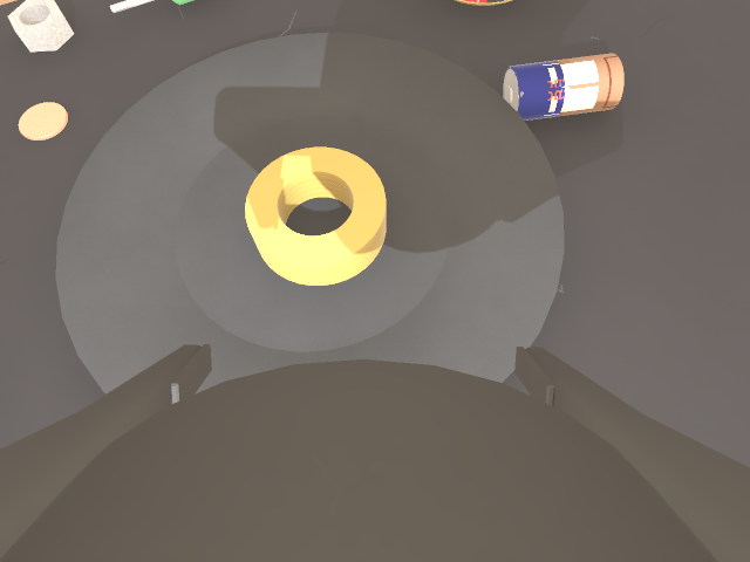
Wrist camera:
What left-right shift would put the TCP in line with the roll of tape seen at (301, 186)? (in inches) Leave out the unit. Positive means right. Answer: -1.1
Determine the lateral and vertical displacement of the end effector required to align it with the nut in the gripper frame. (in inches) Leave out the unit. Use signs: + is right and up. Answer: [-6.8, 4.5]
Along the line the hand is pointing, how far ahead of the fingertips does the plate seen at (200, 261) lie? (in inches) Leave out the unit. Answer: 4.2
Robot, how far forward along the gripper's pointing direction is the coin from your fingertips? (in inches) Leave out the unit. Answer: 6.5
What direction, left or right, puts the gripper in line with the plate? Answer: left
What translation, sideways and vertical only, points the jaws at the battery? (in inches) Leave out the unit. Count right and up as positive. Answer: [3.6, 3.1]
